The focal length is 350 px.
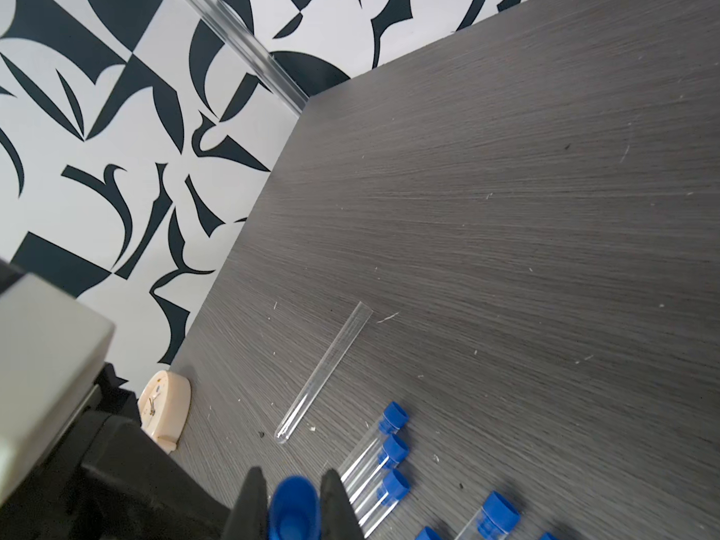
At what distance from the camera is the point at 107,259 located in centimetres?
56.1

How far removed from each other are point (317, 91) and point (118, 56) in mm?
357

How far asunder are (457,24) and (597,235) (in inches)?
14.05

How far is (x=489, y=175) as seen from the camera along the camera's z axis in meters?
0.320

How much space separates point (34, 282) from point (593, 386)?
0.243 meters

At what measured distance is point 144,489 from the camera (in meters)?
0.111

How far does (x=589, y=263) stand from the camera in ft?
0.771

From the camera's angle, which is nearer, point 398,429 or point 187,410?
point 398,429

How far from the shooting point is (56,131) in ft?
1.625

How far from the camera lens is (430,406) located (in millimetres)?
255

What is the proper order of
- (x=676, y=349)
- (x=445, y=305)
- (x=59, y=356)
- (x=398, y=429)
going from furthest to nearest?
(x=445, y=305)
(x=398, y=429)
(x=676, y=349)
(x=59, y=356)

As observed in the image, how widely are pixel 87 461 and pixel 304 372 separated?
0.258 metres

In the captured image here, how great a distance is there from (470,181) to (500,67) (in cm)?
12.8

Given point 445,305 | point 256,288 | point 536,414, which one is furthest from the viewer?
point 256,288

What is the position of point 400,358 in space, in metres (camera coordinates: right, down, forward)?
(0.031, 0.069, 0.291)

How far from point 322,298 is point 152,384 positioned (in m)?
0.355

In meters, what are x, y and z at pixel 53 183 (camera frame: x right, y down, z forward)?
(-0.499, -0.133, 0.500)

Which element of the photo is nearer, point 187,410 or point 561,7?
point 561,7

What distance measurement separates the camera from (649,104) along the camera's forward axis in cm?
26.1

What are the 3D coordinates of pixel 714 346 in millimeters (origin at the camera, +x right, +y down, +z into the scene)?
(159, 33, 184)

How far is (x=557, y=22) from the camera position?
355 millimetres

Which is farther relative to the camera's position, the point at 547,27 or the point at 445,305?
the point at 547,27

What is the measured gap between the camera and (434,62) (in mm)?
466
